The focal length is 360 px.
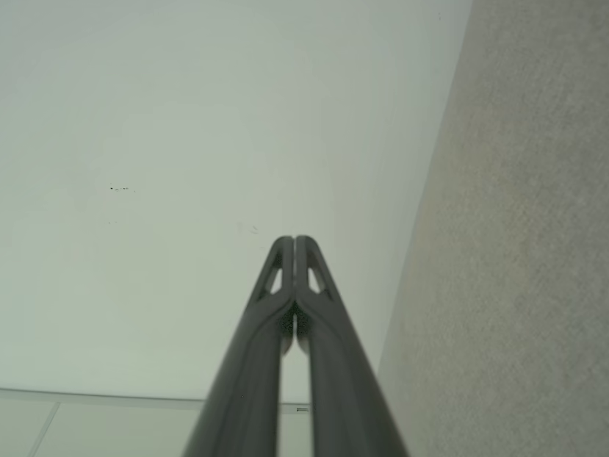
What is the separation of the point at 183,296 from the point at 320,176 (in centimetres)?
34.9

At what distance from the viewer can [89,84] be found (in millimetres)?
495

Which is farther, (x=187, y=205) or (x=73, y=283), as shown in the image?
(x=73, y=283)

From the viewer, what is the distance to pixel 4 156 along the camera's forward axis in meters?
0.535

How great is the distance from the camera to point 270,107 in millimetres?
518

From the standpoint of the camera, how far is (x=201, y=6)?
472 mm

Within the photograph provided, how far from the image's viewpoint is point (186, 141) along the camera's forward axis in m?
0.534

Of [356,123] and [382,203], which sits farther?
[382,203]

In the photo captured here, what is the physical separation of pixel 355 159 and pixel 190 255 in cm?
32.8

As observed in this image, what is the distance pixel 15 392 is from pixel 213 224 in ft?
2.196

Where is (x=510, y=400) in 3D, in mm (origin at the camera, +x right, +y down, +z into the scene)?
(128, 107, 221)

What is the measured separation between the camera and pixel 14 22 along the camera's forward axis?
17.79 inches

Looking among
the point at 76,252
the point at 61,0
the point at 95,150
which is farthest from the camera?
the point at 76,252

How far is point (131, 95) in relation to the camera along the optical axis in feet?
1.652

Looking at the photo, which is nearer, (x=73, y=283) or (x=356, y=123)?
(x=356, y=123)

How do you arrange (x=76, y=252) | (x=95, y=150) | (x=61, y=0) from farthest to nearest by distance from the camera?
(x=76, y=252) → (x=95, y=150) → (x=61, y=0)

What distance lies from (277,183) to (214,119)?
134mm

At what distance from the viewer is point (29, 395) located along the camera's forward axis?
78.2cm

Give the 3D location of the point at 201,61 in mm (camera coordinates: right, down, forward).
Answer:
(-144, -235, 493)

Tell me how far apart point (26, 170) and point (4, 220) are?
11.5cm

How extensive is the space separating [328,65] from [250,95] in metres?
0.119

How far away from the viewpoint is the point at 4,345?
2.363ft

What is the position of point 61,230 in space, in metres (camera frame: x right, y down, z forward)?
(-0.419, 0.003, 0.596)
